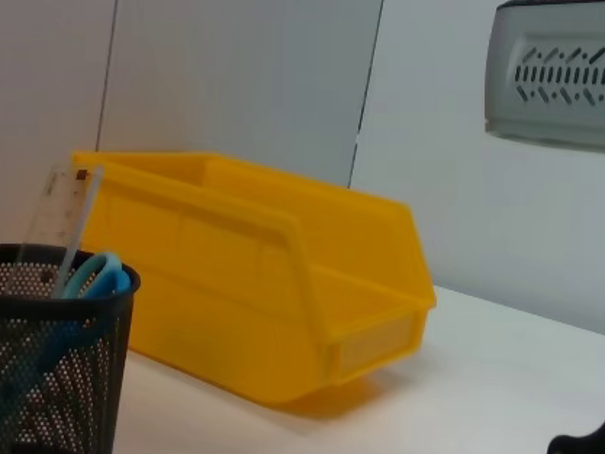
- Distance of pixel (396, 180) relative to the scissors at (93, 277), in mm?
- 583 mm.
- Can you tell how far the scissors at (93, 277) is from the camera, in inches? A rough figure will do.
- 15 in.
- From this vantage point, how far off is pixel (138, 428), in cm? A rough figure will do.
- 49 cm.
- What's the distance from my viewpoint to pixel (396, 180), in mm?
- 939 mm.
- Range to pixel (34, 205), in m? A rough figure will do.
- 0.57 m.
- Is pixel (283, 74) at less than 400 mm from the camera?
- No.
